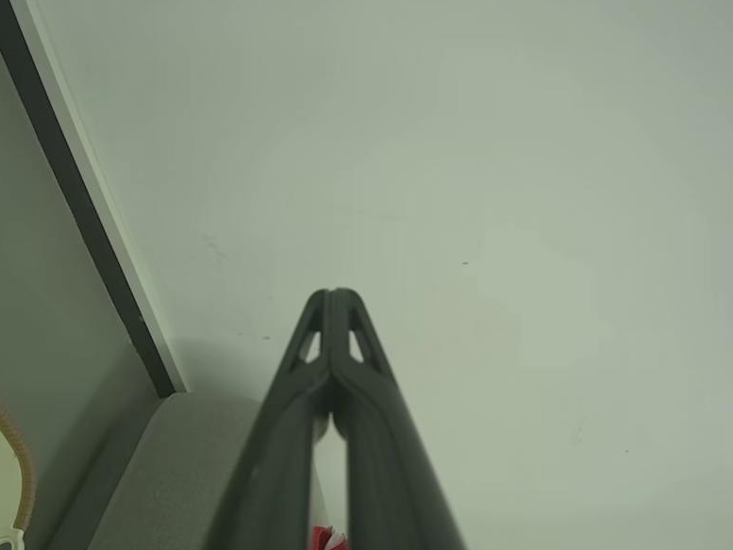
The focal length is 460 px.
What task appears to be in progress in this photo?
No particular task is evident, as the gripper is simply pointed towards a mostly bare pale surface with nothing held at its tips.
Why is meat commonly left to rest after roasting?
Resting allows the juices to settle within the meat, so that less liquid is lost when it is carved.
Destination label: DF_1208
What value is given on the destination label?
DF_1208
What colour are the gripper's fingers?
Dark grey
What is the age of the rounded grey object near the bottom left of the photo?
The age of that object cannot be determined from the photo.
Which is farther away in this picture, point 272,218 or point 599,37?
point 272,218
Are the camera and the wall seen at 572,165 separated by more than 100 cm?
no
